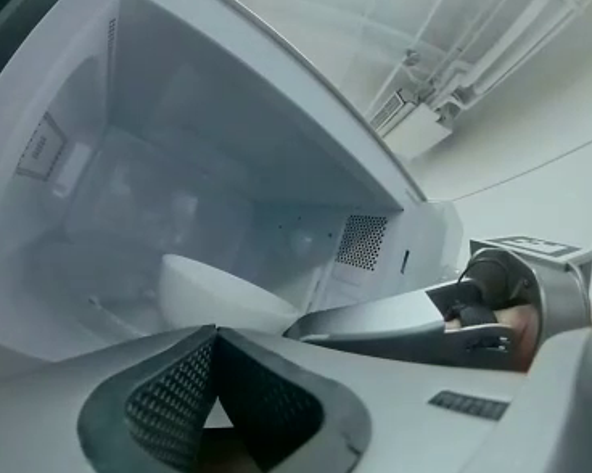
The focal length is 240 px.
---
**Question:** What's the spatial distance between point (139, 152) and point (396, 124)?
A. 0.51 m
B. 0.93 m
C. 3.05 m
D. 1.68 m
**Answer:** C

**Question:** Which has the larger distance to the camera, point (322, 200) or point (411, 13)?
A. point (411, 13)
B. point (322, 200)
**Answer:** A

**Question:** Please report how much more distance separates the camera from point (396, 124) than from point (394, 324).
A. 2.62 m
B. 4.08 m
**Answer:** A

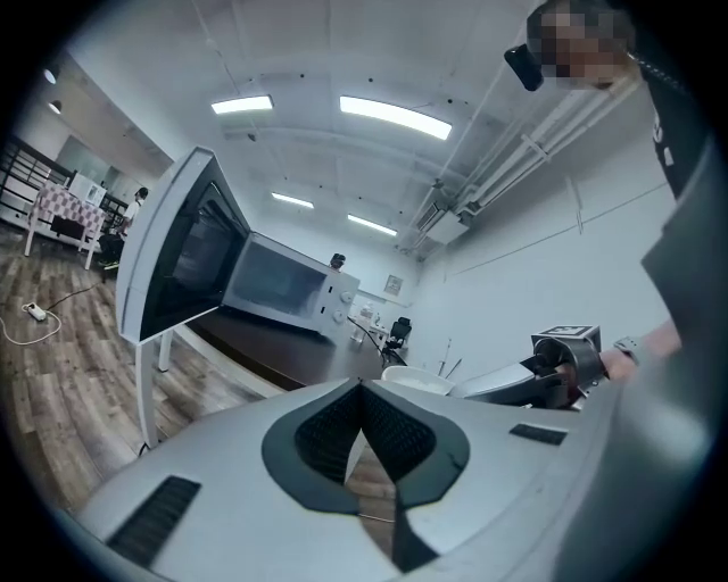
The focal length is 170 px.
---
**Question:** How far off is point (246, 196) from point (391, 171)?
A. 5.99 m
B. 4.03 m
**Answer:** B

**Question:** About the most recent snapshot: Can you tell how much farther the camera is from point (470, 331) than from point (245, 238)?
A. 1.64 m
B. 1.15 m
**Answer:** A

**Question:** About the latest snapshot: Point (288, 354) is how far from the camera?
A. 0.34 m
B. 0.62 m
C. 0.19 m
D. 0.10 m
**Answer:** A

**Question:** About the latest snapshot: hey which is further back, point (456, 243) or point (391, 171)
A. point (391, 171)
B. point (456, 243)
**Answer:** B

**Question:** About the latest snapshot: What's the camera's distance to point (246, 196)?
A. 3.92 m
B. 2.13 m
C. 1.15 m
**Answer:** A

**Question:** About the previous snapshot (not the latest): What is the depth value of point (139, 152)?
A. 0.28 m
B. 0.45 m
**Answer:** A

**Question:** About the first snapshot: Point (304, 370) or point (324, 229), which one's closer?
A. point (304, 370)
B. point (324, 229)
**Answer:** A

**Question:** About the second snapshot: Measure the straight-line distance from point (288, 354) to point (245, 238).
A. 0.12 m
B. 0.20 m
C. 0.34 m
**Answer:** C

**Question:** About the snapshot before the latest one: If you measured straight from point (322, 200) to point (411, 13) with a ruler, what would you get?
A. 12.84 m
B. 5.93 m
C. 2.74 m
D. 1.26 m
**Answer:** C

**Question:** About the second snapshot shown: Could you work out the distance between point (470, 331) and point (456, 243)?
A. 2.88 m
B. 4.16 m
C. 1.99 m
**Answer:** C

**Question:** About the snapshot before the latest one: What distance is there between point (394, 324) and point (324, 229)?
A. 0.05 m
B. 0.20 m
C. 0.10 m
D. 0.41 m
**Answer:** B

